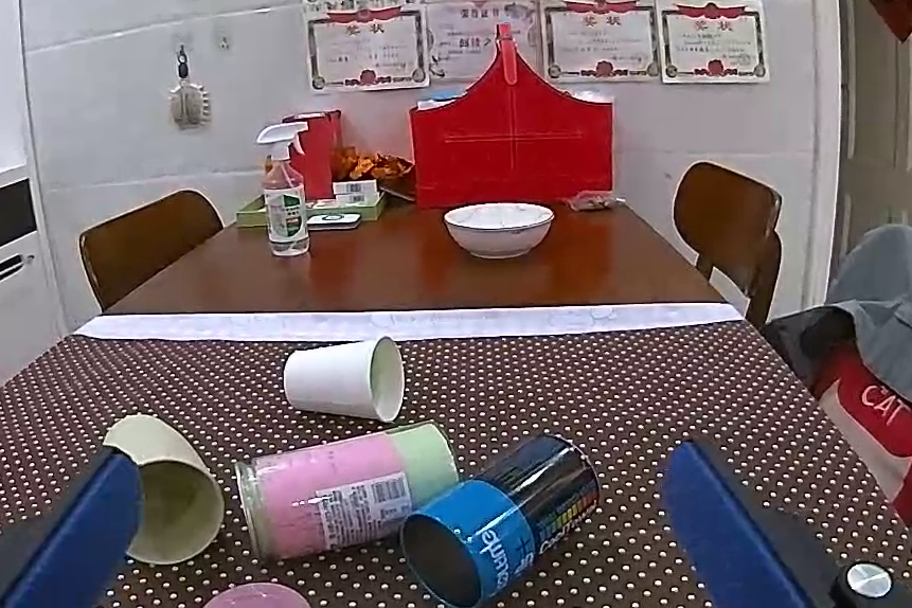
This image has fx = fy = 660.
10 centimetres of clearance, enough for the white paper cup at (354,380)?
Yep.

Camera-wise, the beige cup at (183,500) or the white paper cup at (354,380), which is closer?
beige cup

